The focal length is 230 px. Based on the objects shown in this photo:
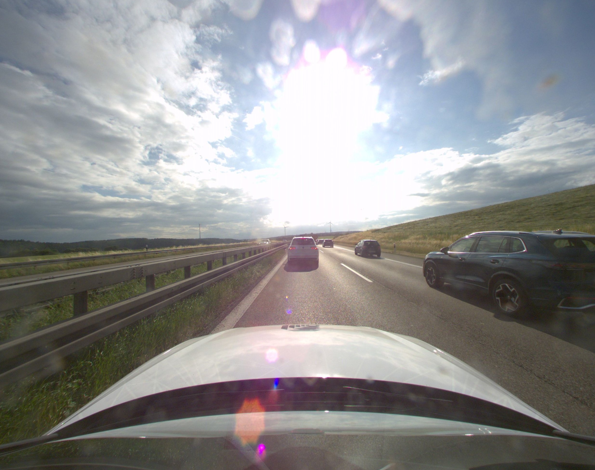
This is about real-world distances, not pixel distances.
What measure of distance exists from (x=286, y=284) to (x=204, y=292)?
298cm

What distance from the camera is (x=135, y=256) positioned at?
23.0m

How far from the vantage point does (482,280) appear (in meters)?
5.13

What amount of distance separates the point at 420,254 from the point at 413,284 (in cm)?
1602

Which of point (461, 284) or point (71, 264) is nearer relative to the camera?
point (461, 284)

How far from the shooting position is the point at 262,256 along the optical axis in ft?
44.6

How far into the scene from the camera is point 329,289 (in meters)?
6.97

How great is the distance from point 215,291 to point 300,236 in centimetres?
1017

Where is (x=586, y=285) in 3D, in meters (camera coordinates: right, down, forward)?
(4.27, 0.74, 3.46)

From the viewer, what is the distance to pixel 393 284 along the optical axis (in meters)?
7.53

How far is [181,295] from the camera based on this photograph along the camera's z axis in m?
4.01

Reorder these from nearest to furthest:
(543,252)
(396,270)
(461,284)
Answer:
(543,252) < (461,284) < (396,270)

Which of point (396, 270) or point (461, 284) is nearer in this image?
point (461, 284)

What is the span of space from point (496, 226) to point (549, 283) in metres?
45.2

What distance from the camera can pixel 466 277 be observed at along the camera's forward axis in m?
5.58

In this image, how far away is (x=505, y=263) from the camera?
4561 millimetres

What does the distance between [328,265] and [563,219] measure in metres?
38.6

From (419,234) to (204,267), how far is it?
50248mm

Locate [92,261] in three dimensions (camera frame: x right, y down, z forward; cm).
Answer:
(-1613, 206, 1828)

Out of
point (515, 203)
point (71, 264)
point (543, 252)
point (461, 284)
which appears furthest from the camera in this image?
point (515, 203)

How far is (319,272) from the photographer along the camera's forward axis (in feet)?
35.1

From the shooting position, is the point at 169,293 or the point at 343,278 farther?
the point at 343,278

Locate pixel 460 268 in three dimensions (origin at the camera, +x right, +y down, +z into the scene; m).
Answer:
(4.06, 0.84, 5.83)
